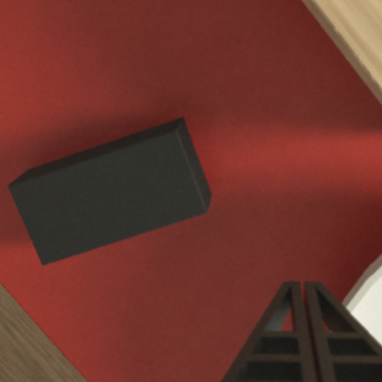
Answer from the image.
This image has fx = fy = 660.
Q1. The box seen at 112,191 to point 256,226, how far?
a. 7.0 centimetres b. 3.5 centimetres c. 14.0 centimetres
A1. a.

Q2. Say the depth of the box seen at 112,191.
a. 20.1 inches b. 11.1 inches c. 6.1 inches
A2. b.

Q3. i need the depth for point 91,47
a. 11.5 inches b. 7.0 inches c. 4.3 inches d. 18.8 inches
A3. a.

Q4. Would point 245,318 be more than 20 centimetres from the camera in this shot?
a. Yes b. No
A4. a.

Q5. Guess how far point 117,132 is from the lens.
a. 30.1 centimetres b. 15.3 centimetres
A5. a.

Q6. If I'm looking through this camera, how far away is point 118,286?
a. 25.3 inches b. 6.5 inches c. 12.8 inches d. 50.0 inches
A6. c.

